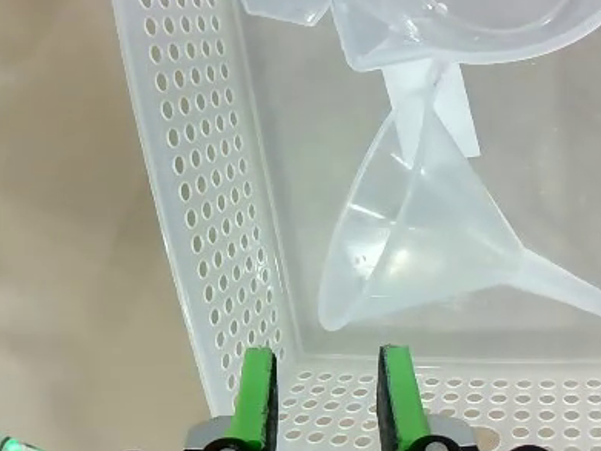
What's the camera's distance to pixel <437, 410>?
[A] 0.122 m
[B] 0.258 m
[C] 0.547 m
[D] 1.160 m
B
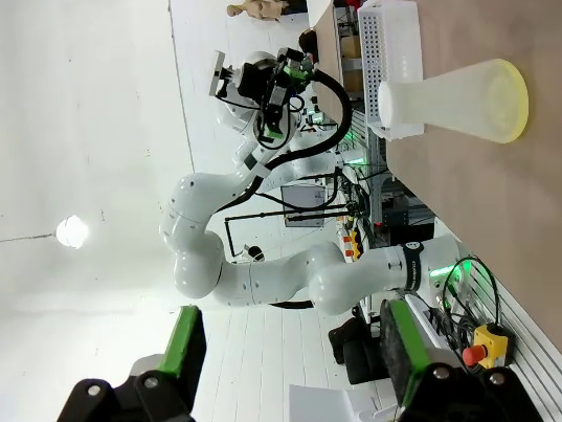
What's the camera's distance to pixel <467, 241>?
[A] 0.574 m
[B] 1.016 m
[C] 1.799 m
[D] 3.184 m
A
